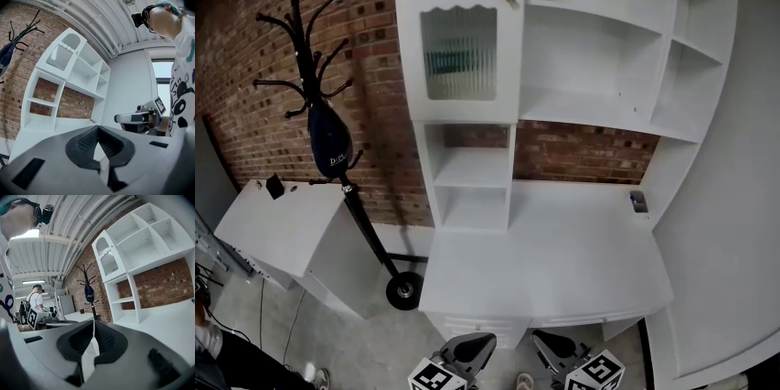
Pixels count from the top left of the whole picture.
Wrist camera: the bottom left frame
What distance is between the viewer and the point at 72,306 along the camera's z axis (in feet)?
7.79

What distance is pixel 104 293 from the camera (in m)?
1.11

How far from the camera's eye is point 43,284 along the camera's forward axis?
336.1 cm

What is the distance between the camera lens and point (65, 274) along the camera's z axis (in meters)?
2.45

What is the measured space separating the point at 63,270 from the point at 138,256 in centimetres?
268.6

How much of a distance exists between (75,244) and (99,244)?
1.02 meters

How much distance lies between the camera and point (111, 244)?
50.4 centimetres

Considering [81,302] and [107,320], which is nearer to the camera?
[107,320]

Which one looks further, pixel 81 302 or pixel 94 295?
pixel 81 302

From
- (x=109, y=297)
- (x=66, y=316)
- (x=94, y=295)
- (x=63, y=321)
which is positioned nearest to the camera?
(x=63, y=321)

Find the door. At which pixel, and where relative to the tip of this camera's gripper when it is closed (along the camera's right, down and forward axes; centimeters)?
[110,261], offset (16.1, -38.3, 46.7)

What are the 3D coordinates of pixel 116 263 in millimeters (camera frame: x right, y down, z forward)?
(191, -287, 513)

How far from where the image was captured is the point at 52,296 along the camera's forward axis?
173.00 inches

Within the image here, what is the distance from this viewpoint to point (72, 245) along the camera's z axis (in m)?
1.27

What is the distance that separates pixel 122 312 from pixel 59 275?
9.835 feet

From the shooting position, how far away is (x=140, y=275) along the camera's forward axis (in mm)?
627

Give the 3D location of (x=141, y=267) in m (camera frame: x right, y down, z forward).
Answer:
(0.367, -0.206, 0.391)

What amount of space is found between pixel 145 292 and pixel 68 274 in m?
3.10
